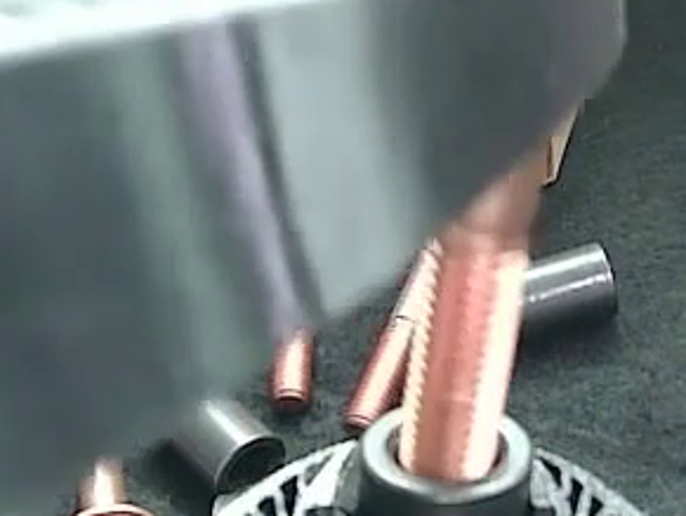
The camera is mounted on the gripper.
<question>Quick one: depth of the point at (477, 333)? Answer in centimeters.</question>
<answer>Approximately 10.0 cm.</answer>
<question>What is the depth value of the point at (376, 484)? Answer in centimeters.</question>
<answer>That's 11.1 cm.</answer>
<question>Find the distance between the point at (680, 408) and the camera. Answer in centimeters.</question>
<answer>Looks like 24.1 cm.</answer>
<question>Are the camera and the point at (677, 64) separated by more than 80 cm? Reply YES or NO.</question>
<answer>NO</answer>
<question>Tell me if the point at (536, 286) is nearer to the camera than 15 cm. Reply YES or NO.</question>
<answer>NO</answer>
